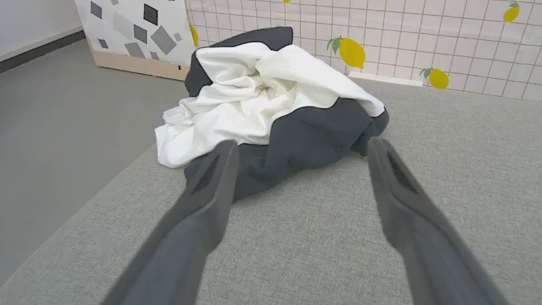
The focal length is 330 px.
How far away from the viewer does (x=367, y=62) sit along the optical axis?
0.971 metres

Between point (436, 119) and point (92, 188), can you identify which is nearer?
point (436, 119)

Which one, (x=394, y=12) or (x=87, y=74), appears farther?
(x=87, y=74)

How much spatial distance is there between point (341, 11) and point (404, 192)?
93.9 centimetres

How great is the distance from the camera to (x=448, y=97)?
16.71 inches

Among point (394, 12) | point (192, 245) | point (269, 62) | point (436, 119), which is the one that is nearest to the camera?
point (192, 245)

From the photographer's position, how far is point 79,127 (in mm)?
1133

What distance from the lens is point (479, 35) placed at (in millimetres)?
805

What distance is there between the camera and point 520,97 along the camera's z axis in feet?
2.761

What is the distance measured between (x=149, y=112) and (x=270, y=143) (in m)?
0.995

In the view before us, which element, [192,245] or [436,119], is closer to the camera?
[192,245]

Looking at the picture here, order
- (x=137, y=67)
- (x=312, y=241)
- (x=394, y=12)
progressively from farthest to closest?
(x=137, y=67) > (x=394, y=12) > (x=312, y=241)

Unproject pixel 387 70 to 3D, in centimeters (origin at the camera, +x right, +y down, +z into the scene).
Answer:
(34.8, -24.8, 96.2)

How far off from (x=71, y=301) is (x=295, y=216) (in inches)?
7.01

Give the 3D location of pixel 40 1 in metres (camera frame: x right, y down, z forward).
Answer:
(-1.097, -0.720, 1.551)

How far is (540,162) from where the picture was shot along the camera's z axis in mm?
305

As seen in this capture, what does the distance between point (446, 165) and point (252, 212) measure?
19.0cm

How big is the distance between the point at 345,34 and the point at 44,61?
59.44 inches

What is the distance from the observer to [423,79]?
0.930m

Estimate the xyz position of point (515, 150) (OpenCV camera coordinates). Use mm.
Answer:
(249, -2, 323)

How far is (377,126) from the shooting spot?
0.330 metres

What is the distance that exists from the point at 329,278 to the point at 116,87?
4.418 feet

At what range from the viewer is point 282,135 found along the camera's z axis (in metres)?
0.288
